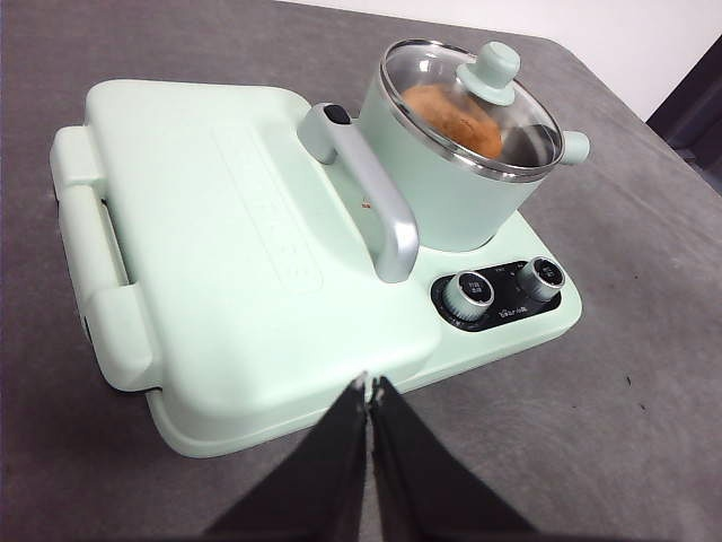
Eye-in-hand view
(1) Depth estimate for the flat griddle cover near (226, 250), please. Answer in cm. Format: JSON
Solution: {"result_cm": 29.5}
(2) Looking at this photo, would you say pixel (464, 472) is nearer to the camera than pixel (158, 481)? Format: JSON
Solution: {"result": true}
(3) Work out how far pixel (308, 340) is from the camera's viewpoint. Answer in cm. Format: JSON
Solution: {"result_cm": 27.8}
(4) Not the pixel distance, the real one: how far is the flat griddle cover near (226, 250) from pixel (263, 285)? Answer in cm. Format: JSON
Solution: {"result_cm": 3.1}
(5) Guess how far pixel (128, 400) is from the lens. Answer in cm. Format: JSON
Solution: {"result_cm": 31.0}
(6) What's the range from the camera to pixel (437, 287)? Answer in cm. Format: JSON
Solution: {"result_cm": 38.1}
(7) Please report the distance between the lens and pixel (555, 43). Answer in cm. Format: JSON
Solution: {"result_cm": 102.6}
